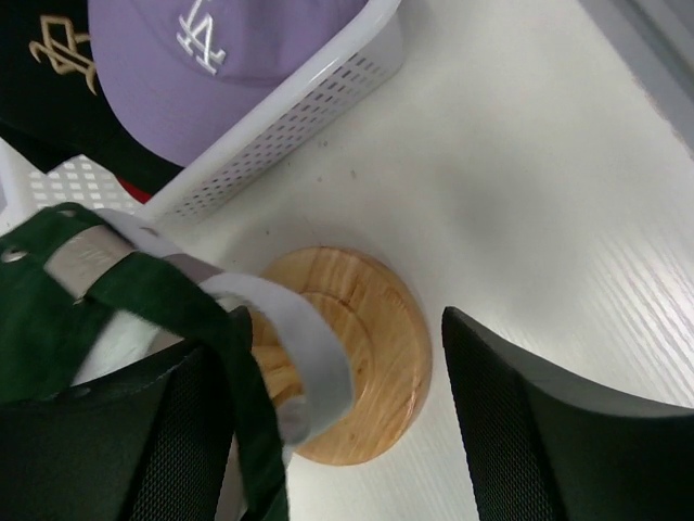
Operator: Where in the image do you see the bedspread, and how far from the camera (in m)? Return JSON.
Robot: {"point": null, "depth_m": null}
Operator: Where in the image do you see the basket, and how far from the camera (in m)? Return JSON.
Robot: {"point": [293, 130], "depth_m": 0.267}
